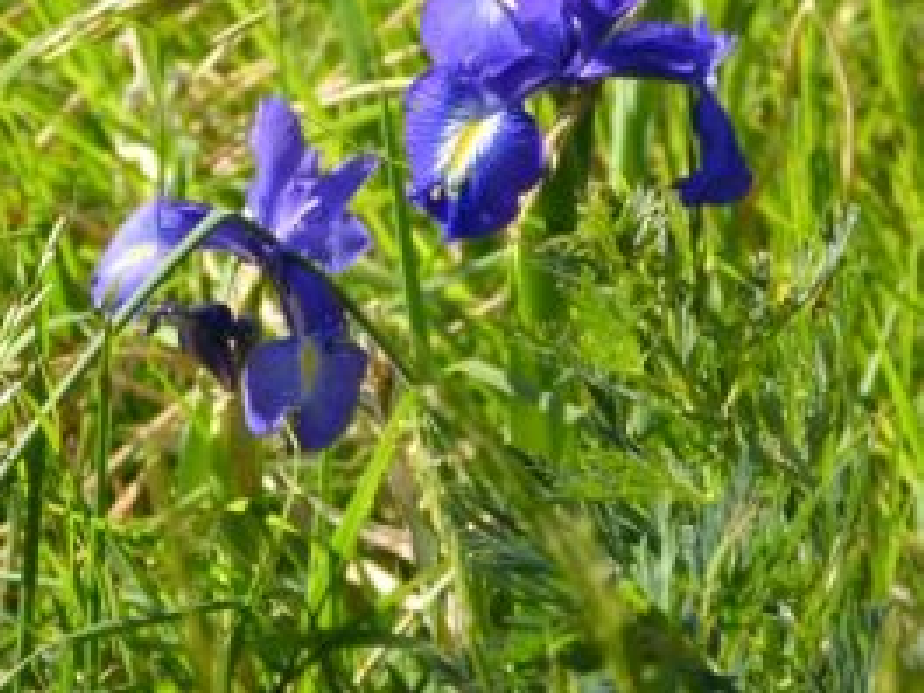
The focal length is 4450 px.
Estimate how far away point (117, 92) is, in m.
2.016
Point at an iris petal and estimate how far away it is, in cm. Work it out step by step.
Position in the image: (159, 246)
Opposite edges: (96, 271), (239, 222)
Span in pixels = √((239 - 96)² + (271 - 222)²) = 151 px
Real span ≈ 4.9 cm
Distance from the camera = focal length × real span / span in pixels = 4450 × 4.9 / 151 = 144.4 cm
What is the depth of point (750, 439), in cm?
124.3
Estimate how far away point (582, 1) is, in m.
1.464
